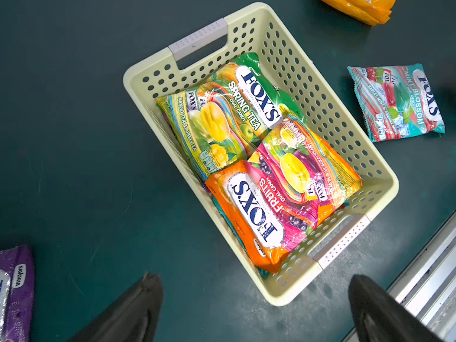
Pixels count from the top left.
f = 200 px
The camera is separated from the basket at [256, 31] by 294 mm.
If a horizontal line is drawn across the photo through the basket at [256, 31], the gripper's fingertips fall below it.
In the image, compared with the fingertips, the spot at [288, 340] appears lower.
